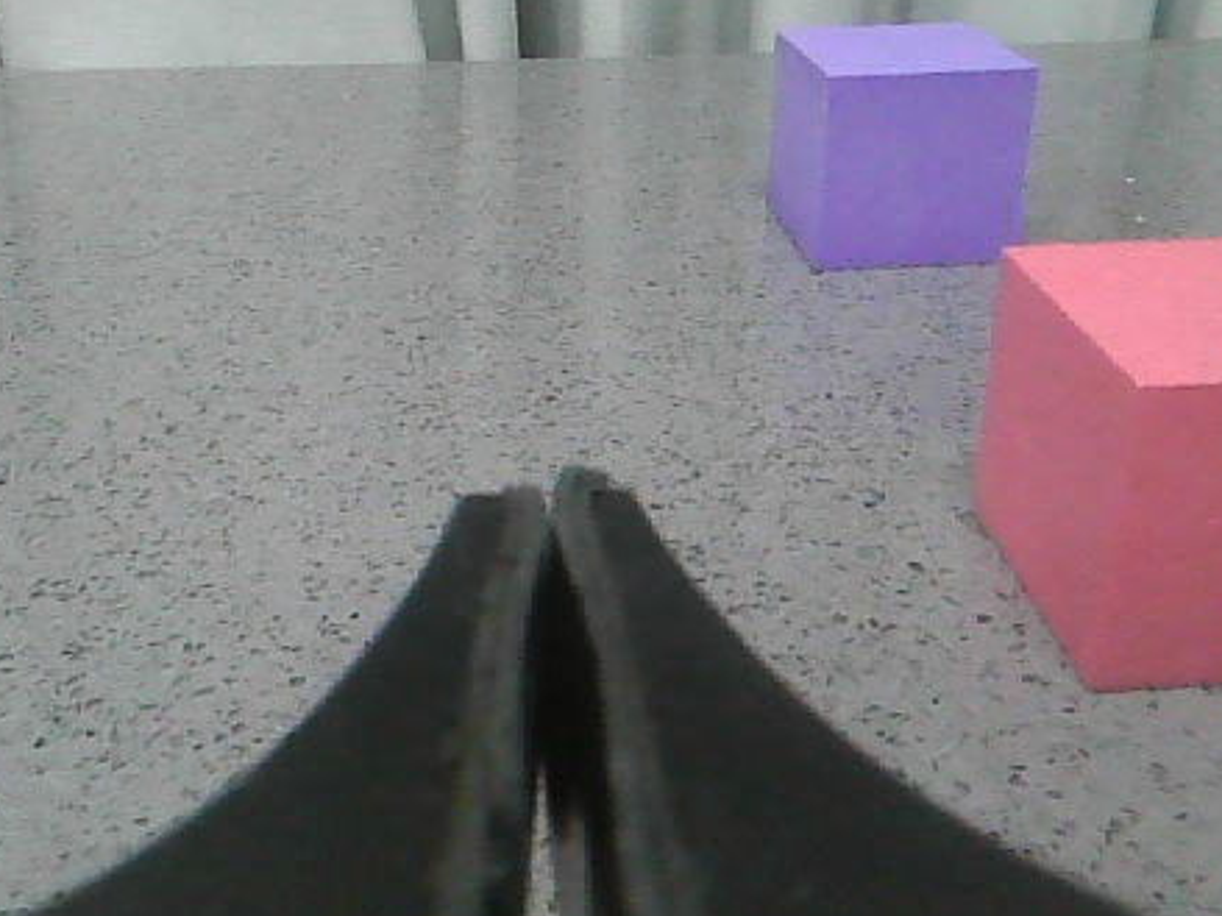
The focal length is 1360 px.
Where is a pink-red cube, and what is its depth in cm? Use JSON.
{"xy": [1203, 471], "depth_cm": 21.7}
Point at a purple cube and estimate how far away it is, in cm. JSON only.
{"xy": [903, 118], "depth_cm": 38.6}
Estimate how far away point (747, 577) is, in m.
0.263
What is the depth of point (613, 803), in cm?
7.5
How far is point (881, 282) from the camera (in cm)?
39.5
